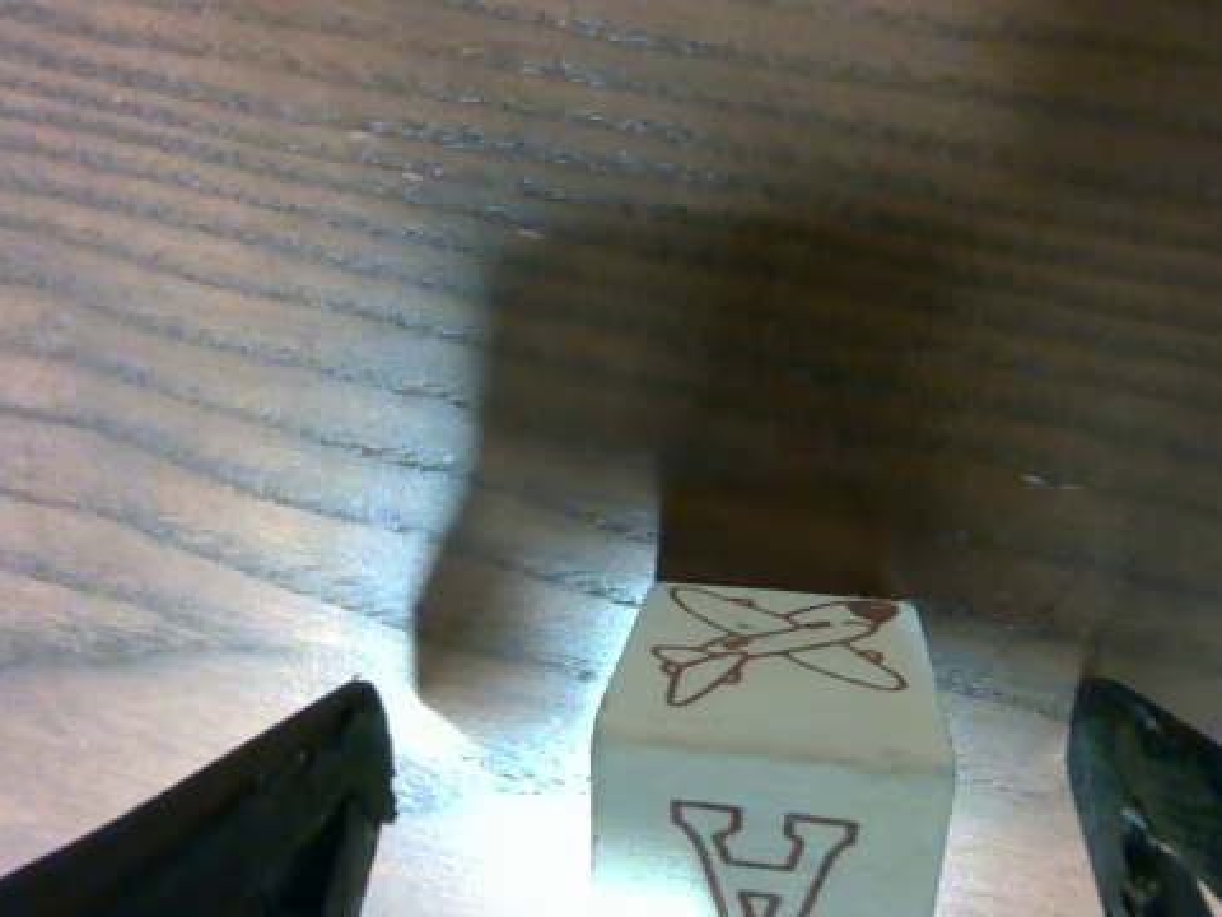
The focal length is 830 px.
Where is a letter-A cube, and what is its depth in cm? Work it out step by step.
Pixel: (770, 734)
Edges: (594, 750), (950, 750)
Apparent size = 950 - 594 = 356 px
Physical size ≈ 3.0 cm
Distance = focal length * physical size / apparent size = 830 * 3.0 / 356 = 7.0 cm
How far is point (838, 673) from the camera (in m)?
0.078
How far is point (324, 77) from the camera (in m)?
0.083
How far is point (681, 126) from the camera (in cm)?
8.1
